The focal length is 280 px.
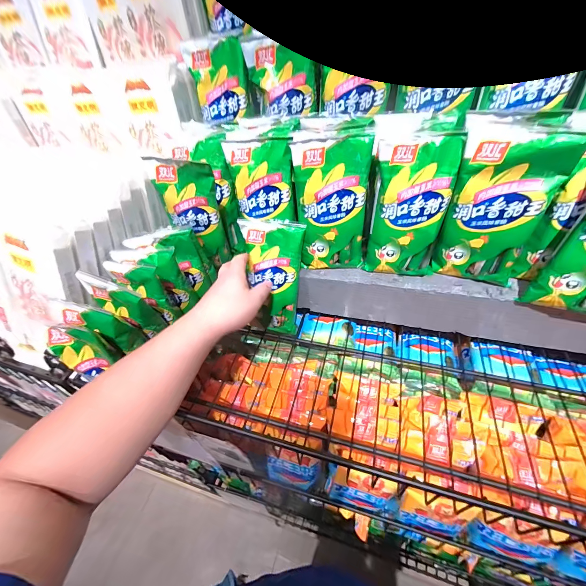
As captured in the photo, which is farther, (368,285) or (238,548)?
(238,548)

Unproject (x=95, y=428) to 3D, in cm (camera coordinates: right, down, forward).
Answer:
(-18.0, 12.4, 25.2)

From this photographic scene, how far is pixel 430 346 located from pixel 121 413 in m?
0.493

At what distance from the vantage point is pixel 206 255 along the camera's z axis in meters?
0.466

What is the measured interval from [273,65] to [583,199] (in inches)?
16.87

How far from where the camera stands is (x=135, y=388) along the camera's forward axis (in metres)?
0.276

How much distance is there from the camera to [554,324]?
39.9cm

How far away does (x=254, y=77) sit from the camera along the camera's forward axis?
412 millimetres

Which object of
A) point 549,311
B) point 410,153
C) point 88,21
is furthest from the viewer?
point 88,21

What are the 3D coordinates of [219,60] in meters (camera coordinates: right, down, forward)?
(-0.111, -0.351, 0.418)

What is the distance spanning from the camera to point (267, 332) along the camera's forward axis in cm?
51.4

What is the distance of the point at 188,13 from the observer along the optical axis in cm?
43.0

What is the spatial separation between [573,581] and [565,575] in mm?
16

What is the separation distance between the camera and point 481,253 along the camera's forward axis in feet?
1.235

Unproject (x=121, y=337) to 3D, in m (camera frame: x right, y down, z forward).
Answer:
(-0.201, 0.052, 0.325)

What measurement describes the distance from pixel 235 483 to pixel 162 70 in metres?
0.986

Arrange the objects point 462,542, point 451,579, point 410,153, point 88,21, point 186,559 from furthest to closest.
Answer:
point 186,559 > point 451,579 > point 88,21 > point 462,542 > point 410,153

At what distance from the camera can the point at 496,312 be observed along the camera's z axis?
0.415 meters

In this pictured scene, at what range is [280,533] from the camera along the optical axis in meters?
1.085

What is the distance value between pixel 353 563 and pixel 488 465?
966mm

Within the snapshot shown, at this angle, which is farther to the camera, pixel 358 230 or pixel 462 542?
pixel 462 542

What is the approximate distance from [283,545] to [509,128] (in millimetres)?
1405

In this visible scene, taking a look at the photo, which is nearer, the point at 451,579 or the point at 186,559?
the point at 451,579
